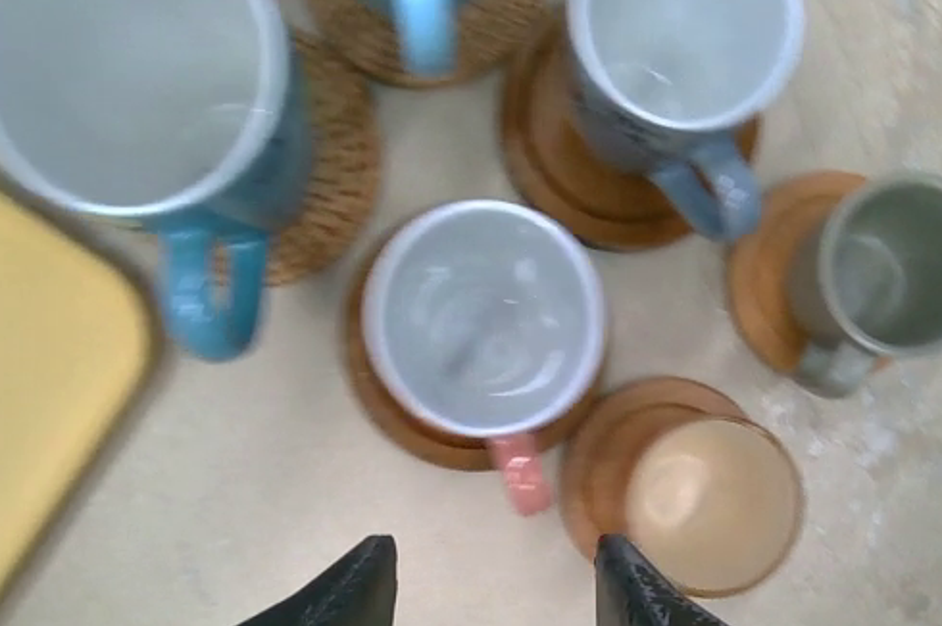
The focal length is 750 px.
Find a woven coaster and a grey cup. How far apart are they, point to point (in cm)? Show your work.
Woven coaster: pixel (502, 10), depth ≈ 30.4 cm
Grey cup: pixel (892, 279), depth ≈ 31.0 cm
Offset across the image ≈ 19.6 cm
Depth offset = 31.0 - 30.4 = 0.6 cm
Distance = sqrt(offset across the image^2 + depth offset^2) = sqrt(19.6^2 + 0.6^2) = 19.6 cm
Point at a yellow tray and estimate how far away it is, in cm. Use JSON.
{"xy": [33, 337], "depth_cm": 29.7}
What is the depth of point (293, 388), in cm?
30.9
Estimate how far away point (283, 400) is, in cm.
30.9
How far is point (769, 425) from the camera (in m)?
0.325
